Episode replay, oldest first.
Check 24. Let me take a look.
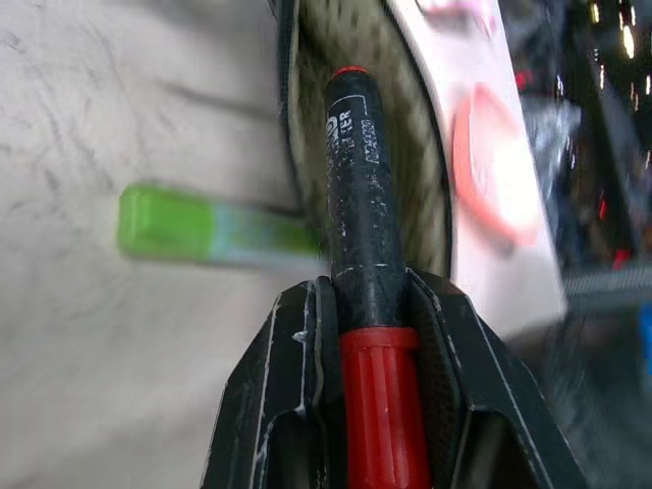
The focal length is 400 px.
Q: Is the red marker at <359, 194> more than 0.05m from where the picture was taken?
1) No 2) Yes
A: 2)
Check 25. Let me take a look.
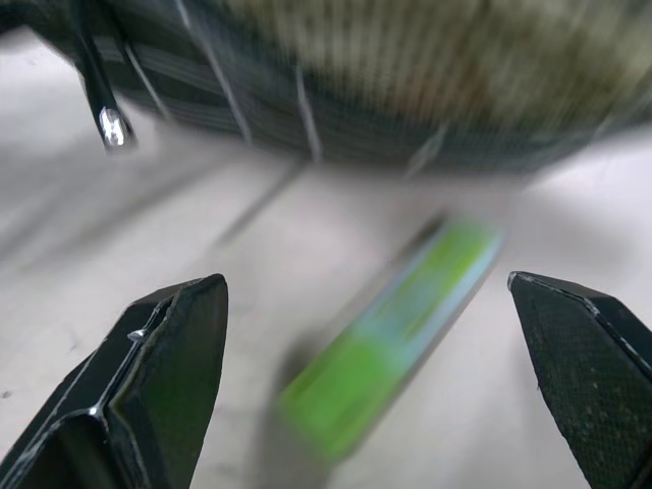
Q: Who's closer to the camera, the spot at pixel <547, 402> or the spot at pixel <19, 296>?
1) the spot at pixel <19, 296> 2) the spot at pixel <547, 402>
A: 2)
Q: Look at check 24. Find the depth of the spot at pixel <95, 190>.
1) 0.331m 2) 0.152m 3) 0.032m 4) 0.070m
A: 2)
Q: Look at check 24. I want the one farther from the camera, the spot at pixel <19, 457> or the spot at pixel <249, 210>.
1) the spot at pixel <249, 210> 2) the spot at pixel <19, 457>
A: 1)
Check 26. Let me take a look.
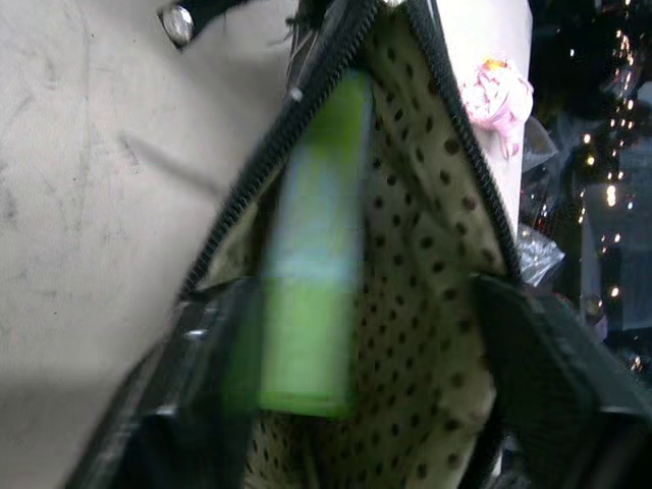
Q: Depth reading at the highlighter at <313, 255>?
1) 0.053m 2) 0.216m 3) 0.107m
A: 3)
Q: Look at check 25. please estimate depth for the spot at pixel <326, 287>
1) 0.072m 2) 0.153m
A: 2)
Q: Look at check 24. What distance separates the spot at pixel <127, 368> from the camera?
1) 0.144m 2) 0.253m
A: 1)
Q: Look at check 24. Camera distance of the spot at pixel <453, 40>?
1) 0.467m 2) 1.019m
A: 1)
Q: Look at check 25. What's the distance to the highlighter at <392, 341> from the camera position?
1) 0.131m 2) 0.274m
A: 1)
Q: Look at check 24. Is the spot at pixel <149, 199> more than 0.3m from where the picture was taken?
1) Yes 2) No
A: 2)
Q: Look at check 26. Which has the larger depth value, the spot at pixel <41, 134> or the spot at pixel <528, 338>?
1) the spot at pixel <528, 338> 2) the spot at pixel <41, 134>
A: 2)
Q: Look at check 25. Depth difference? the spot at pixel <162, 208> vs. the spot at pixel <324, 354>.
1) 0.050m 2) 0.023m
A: 1)
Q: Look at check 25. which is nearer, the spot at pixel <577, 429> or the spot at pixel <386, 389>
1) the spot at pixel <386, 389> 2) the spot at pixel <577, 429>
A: 2)
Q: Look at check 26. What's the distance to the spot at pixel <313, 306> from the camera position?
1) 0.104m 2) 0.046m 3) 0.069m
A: 1)
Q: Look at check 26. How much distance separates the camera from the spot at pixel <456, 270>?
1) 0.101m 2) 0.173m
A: 1)
